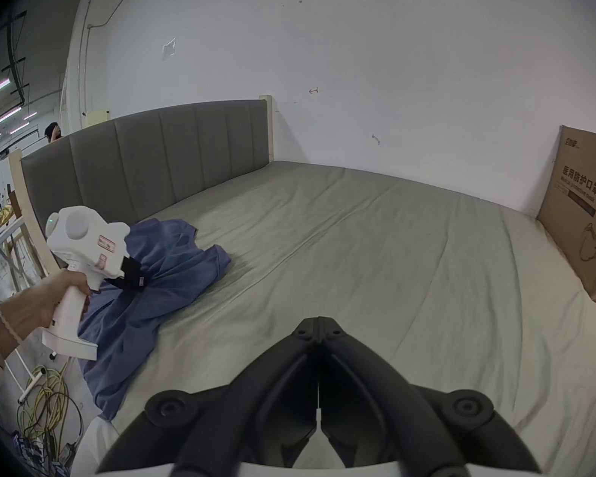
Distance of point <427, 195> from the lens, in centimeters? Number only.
72.2
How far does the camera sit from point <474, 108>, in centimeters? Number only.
57.8
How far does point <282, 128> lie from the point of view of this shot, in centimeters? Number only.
109.1
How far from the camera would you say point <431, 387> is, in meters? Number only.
0.196
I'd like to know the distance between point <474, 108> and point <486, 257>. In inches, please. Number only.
27.0
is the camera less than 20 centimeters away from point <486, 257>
nope
